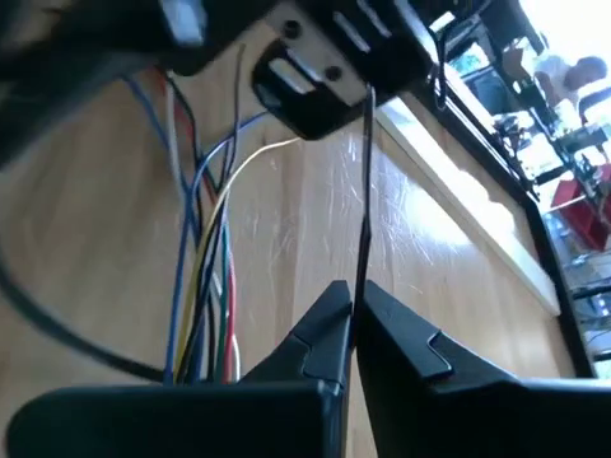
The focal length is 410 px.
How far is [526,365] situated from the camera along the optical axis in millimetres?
387

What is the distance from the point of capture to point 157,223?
172mm

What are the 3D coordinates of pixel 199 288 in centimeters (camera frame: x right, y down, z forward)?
(-4.4, 2.5, 17.3)

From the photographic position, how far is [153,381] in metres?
0.15

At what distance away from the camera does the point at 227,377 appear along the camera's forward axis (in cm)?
16.4

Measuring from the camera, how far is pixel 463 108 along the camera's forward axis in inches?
21.75

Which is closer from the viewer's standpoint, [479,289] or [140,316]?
[140,316]

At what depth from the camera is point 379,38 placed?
125mm

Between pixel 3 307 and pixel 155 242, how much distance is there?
0.183ft

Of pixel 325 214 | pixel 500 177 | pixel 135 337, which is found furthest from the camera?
pixel 500 177

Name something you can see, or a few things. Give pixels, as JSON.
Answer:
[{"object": "thin black zip tie", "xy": [365, 224]}]

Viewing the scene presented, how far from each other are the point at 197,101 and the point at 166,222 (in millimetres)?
77

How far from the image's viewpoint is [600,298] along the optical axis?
3092mm

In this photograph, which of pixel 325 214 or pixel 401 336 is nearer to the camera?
pixel 401 336

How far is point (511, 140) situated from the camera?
0.62 m

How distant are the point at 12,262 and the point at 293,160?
15.9 cm

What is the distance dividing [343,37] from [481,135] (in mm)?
472

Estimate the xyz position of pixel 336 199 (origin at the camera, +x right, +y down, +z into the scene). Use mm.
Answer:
(21, -20, 272)
